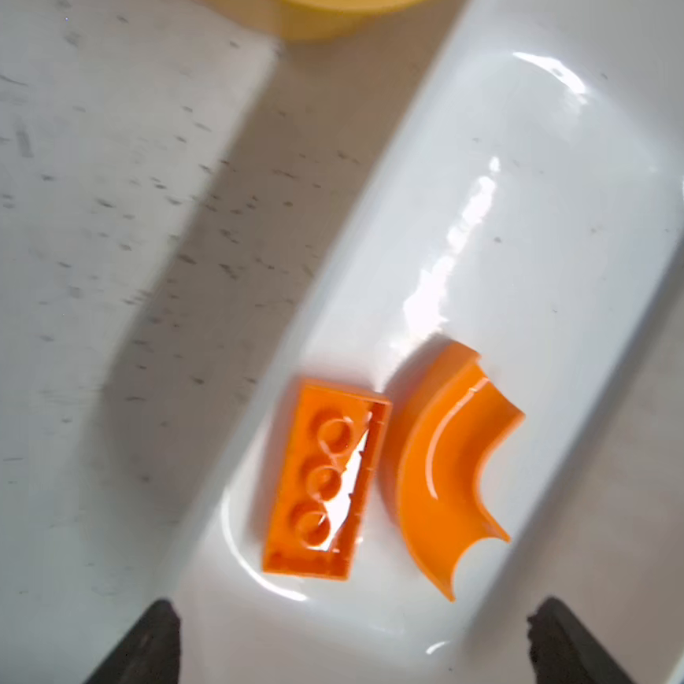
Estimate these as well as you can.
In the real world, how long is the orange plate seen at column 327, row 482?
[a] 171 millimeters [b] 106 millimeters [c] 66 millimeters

c

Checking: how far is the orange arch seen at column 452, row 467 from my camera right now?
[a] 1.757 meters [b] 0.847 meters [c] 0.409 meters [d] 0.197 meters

d

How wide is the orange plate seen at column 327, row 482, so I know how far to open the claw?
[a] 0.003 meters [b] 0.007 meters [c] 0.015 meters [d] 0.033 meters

d

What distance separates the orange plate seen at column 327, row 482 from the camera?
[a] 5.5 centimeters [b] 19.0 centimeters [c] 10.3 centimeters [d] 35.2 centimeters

b

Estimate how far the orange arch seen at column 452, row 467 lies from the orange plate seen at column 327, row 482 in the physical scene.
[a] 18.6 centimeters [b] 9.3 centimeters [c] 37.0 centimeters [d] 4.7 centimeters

d

